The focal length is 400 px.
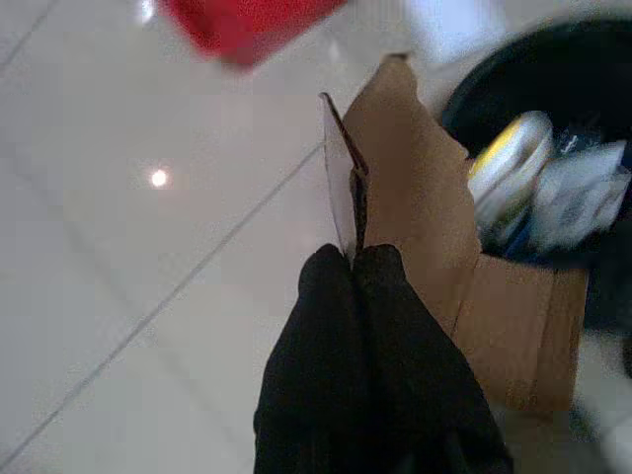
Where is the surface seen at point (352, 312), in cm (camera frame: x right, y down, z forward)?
(0.6, 1.3, 7.0)

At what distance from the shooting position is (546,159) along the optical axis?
45.1cm

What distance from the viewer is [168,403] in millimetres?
639

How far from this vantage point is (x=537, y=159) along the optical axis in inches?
17.09

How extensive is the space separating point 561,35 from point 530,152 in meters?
0.120

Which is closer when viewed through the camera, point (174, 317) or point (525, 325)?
point (525, 325)

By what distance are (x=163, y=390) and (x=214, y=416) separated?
3.76 inches

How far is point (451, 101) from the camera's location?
35.3 centimetres

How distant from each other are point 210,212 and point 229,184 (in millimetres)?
54

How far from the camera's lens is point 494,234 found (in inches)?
19.29

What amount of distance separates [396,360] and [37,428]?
87.4cm

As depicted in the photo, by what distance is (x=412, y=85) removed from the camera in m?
0.144

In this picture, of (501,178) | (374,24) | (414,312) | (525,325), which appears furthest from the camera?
(374,24)

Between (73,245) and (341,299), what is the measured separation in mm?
750

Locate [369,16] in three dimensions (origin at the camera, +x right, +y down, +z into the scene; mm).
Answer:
(70, -307, 559)

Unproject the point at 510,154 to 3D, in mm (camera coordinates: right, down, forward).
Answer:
(198, -85, 416)

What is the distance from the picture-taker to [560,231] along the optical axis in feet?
1.533

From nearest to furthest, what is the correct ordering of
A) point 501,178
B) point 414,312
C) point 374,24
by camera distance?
point 414,312, point 501,178, point 374,24

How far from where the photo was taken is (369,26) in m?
0.559

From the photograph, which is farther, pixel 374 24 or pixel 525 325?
pixel 374 24

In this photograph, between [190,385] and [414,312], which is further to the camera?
[190,385]

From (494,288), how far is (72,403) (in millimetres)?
729

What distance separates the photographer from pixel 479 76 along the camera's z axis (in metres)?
0.343
